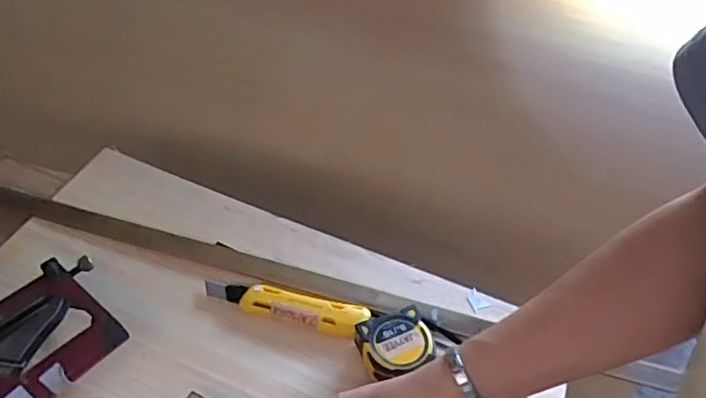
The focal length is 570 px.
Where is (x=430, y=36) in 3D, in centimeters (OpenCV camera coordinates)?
(15.7, -32.8, 116.3)

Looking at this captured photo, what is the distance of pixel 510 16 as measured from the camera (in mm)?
1148

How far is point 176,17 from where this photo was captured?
1185mm

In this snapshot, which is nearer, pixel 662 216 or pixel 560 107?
pixel 662 216

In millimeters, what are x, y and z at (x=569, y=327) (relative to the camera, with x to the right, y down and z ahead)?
(147, 87, 389)

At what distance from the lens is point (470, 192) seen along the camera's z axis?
4.008 ft

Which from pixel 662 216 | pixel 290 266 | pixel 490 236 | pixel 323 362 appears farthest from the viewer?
pixel 490 236

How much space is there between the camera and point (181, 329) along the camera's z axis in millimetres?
567

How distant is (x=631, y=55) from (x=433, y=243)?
534 mm

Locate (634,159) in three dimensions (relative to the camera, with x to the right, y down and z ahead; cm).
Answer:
(55.7, -7.8, 113.6)

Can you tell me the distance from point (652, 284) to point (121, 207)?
1.775 ft

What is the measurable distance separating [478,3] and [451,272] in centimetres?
54.8

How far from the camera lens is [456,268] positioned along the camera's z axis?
123.7cm

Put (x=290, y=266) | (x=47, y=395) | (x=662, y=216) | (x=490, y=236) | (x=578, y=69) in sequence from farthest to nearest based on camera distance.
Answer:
(x=490, y=236) → (x=578, y=69) → (x=290, y=266) → (x=47, y=395) → (x=662, y=216)

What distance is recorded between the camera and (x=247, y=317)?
577mm

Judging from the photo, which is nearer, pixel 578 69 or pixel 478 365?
pixel 478 365

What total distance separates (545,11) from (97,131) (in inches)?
40.09

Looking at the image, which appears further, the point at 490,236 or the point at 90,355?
the point at 490,236

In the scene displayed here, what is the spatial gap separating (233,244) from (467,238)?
2.334ft

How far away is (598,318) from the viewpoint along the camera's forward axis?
15.07 inches

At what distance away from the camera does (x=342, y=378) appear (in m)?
0.547

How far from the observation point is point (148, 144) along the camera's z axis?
130.9cm

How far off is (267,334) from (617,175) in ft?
2.837
